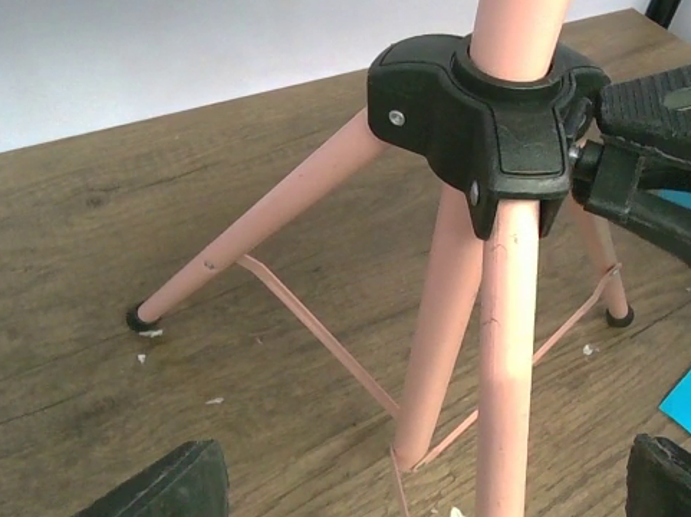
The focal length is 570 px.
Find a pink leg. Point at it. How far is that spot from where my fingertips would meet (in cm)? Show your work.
Where the fingertips would meet: at (427, 472), depth ~ 9.5 cm
Pink leg: at (454, 266), depth ~ 19.1 cm
Forward = object depth - fingertip depth = 19.1 - 9.5 = 9.6 cm
Right of the fingertips ~ 1.0 cm
Down from the fingertips ~ -3.5 cm
Straight-line distance = sqrt(forward**2 + right**2 + down**2) = sqrt(9.6**2 + 1.0**2 + (-3.5)**2) = 10.3 cm
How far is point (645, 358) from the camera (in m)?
0.414
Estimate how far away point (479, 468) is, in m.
0.147
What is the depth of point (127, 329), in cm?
38.1
